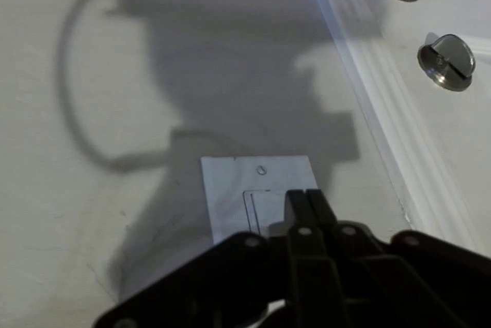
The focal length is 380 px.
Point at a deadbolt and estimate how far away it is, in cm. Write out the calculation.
Position in the image: (446, 58)
Opposite edges: (433, 42), (467, 87)
Size in the image = √((467 - 433)² + (87 - 42)²) = 56 px
True size ≈ 5.8 cm
Distance = focal length · true size / size in the image = 380 · 5.8 / 56 = 39.4 cm
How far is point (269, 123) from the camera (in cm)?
28.0
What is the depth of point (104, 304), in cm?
19.2
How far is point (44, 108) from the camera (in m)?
0.234
